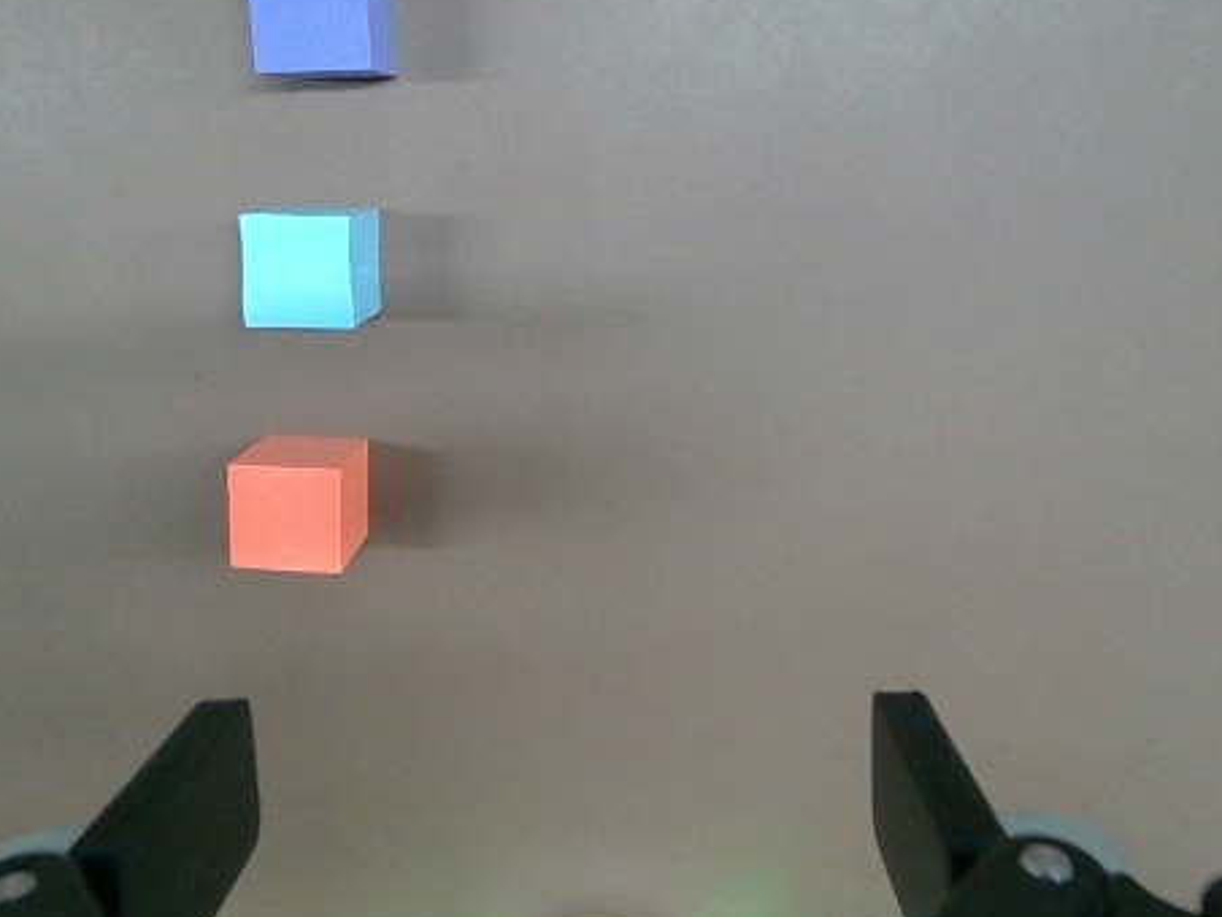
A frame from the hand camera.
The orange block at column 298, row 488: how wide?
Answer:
7.3 centimeters.
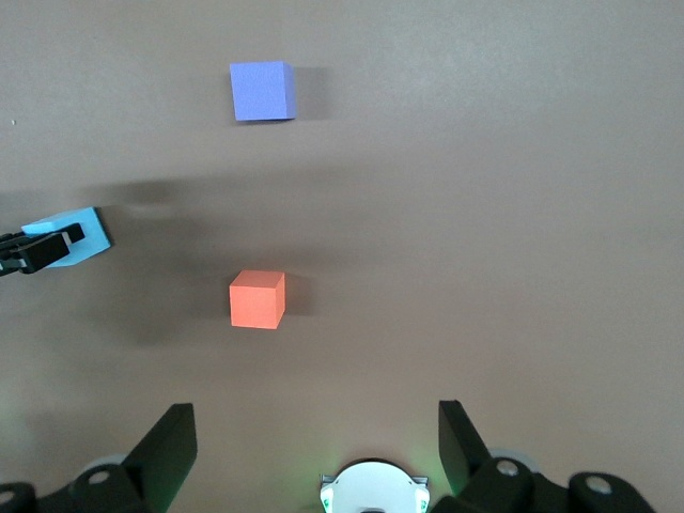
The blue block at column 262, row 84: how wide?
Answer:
7.1 centimeters.
